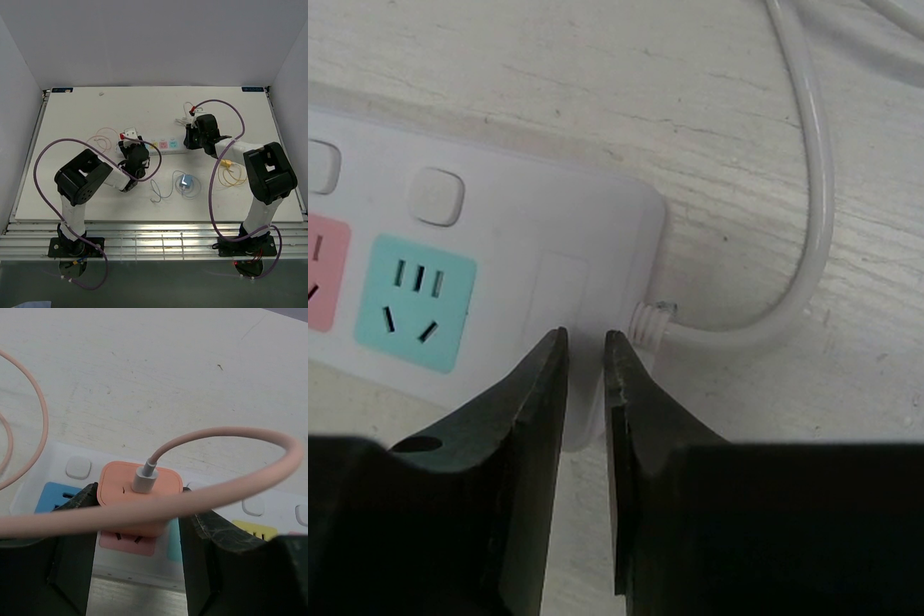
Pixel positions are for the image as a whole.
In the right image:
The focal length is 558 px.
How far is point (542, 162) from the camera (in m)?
0.163
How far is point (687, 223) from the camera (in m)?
0.174
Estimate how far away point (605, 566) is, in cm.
18.4
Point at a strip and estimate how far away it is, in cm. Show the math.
Position in the image: (523, 219)
Edges: (352, 373), (412, 132)
Span in pixels = sqrt((412 - 352)^2 + (373 - 132)^2) = 248 px
Real span ≈ 7.8 cm
Distance from the camera = focal length * real span / span in pixels = 558 * 7.8 / 248 = 17.5 cm
